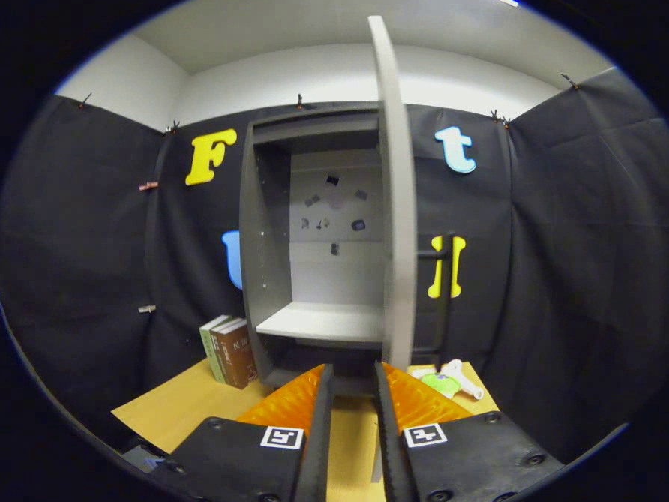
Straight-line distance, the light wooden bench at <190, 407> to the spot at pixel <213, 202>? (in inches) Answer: around 37.7 inches
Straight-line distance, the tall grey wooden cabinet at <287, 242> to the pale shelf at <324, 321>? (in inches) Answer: around 13.2 inches
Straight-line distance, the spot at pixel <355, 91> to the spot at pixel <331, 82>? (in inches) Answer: around 5.6 inches
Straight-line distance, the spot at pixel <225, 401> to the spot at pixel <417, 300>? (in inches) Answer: around 34.0 inches
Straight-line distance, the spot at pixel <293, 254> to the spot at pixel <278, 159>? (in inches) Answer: around 14.7 inches
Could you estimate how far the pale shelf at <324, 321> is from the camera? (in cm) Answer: around 64.7 centimeters
